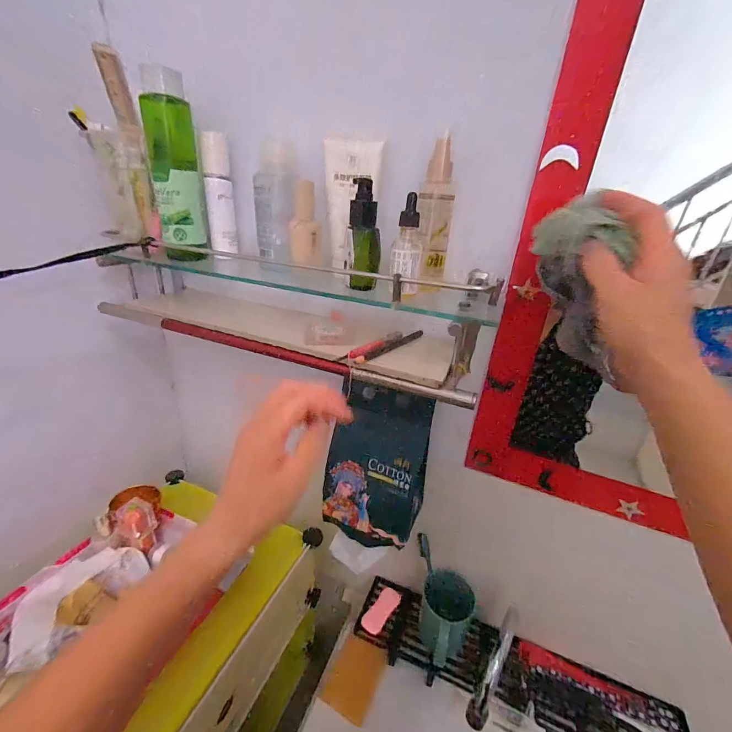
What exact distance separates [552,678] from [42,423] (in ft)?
2.985

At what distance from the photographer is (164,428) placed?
0.741 metres

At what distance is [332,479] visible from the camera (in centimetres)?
51.5

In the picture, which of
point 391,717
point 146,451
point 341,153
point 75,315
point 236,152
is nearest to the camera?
point 341,153

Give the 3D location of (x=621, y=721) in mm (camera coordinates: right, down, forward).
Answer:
(375, 522, 514)

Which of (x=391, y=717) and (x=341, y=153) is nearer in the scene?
(x=341, y=153)

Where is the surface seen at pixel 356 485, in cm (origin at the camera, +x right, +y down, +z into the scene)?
(-1.4, 17.2, 50.5)

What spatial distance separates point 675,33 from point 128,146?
75.5 cm

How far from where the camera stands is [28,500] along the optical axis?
574mm

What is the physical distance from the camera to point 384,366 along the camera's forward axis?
391mm

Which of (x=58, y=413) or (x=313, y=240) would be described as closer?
(x=313, y=240)

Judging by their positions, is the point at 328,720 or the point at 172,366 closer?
the point at 328,720

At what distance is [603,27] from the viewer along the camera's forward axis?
0.997 ft

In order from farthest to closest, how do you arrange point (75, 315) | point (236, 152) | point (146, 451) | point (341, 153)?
point (146, 451) → point (75, 315) → point (236, 152) → point (341, 153)

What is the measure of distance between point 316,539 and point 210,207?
57.1 cm

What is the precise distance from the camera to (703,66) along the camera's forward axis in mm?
479

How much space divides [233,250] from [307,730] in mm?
753

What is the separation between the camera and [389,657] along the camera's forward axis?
629mm

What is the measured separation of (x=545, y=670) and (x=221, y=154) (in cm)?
91.0

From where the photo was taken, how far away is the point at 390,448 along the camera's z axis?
1.602ft

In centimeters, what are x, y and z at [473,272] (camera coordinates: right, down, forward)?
(13.5, -11.7, 43.8)

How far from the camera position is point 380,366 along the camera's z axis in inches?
15.35

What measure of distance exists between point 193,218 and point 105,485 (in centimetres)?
53.9
